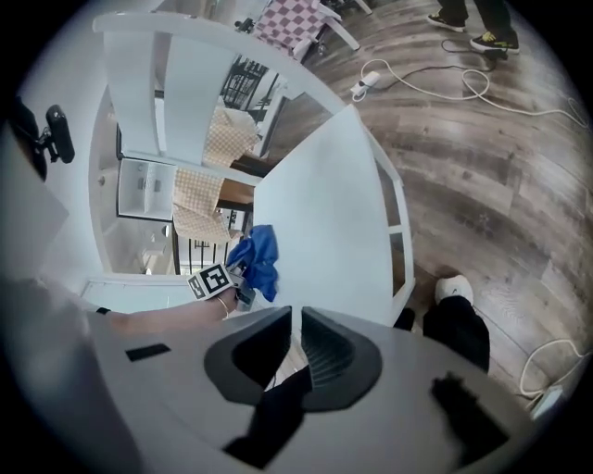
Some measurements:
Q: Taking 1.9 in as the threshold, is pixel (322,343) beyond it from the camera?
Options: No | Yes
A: Yes
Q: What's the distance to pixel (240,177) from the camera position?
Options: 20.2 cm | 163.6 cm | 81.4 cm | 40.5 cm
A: 40.5 cm
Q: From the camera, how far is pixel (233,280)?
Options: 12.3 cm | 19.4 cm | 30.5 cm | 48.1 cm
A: 30.5 cm
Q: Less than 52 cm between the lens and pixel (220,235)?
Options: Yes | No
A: No
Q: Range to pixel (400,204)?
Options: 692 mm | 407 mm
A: 407 mm
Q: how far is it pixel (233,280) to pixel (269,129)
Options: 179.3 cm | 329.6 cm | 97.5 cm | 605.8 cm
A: 179.3 cm
